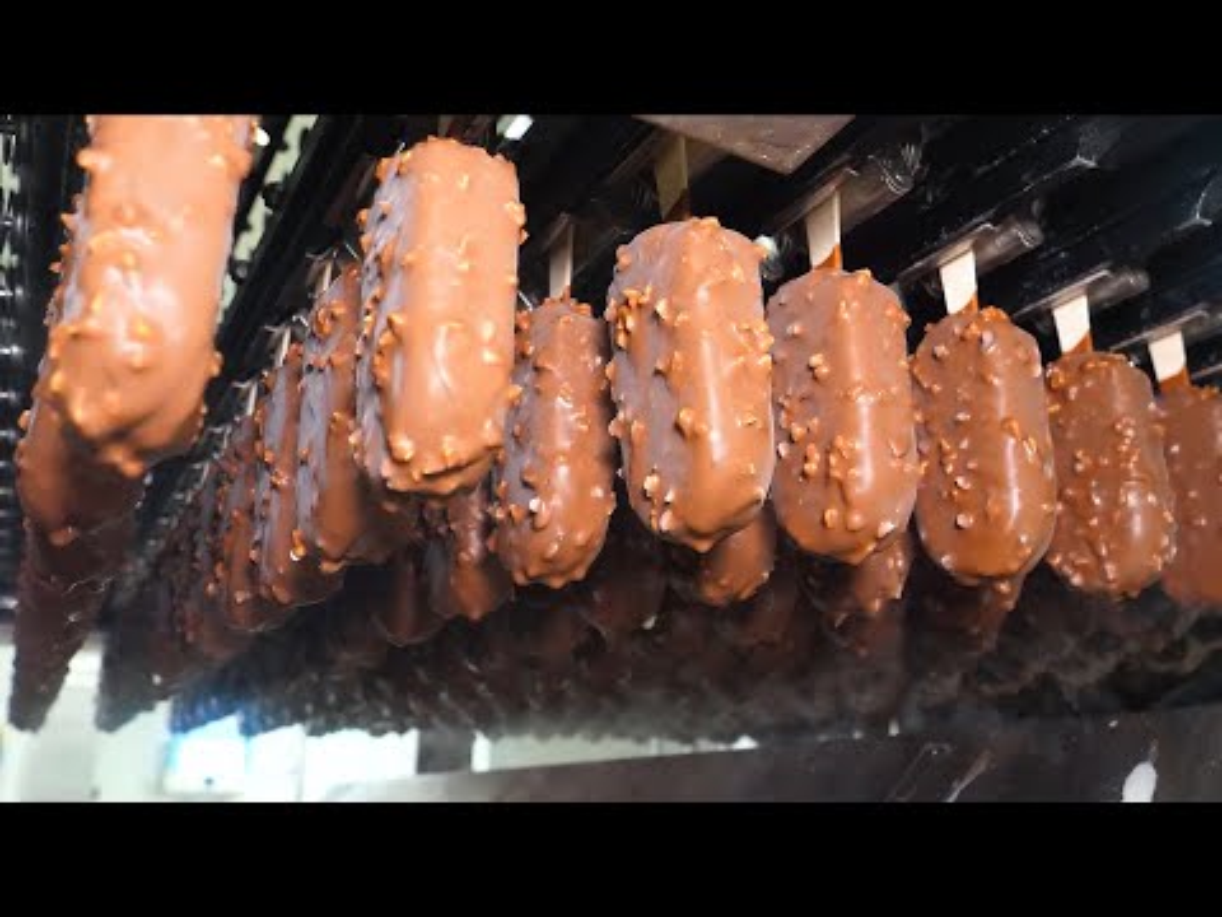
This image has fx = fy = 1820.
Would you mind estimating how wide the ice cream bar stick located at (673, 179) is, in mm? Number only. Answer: 8
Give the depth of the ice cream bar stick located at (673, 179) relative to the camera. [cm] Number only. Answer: 48.3
